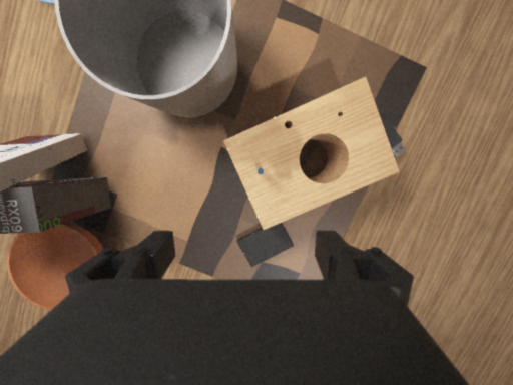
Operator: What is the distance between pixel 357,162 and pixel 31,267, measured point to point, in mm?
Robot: 353
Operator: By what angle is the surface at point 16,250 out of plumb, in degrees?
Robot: 13
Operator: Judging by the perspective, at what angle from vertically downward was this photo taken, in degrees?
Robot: 8
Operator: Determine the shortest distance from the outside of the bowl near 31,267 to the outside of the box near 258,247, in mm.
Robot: 140
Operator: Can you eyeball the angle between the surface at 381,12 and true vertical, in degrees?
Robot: 90
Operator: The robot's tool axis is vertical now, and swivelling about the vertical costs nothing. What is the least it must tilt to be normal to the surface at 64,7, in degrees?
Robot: 88
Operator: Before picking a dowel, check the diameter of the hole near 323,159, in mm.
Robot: 43
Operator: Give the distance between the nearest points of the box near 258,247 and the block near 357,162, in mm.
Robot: 11
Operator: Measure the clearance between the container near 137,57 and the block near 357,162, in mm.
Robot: 38
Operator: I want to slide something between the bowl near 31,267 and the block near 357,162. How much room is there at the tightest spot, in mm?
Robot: 166
